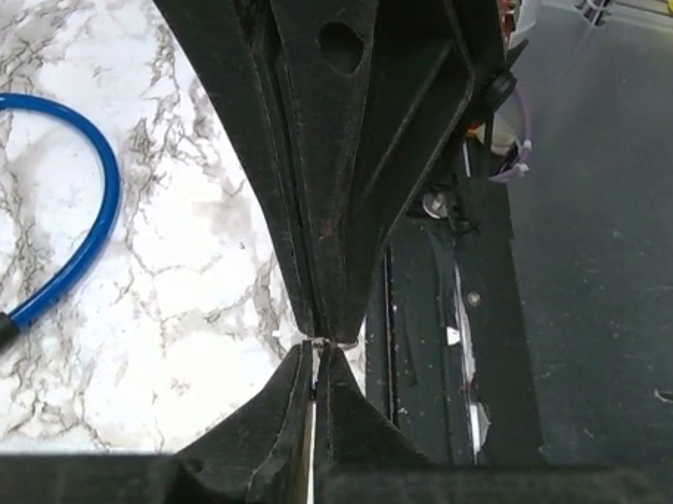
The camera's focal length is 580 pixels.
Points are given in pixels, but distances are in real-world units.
Query: distance the point at (381, 332) and the point at (486, 322)
Result: 3.9 in.
Query: distance the point at (21, 183) and the point at (307, 105)
Result: 17.1 in.
Query: distance the point at (596, 260) and the point at (669, 182)
Result: 6.8 in.
